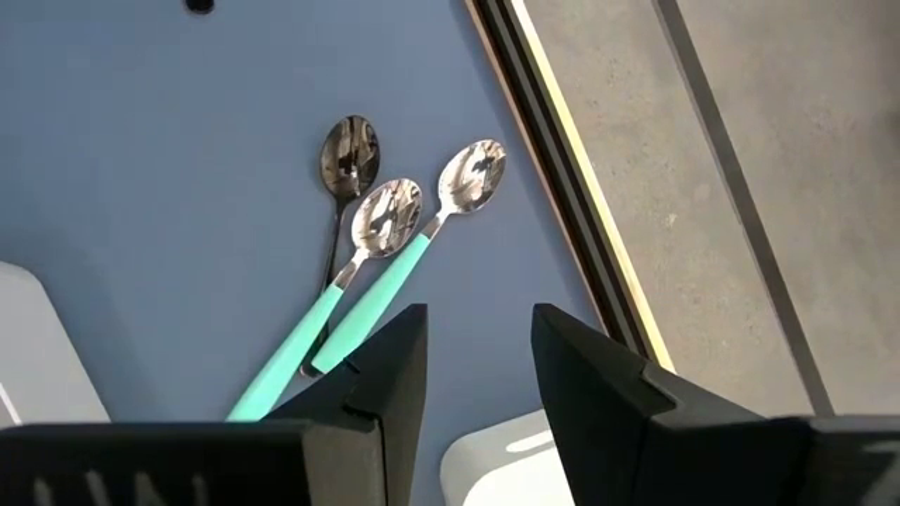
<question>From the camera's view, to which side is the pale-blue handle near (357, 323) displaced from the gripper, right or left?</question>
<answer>left</answer>
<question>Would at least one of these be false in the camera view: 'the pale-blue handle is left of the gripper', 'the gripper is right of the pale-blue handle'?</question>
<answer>no</answer>
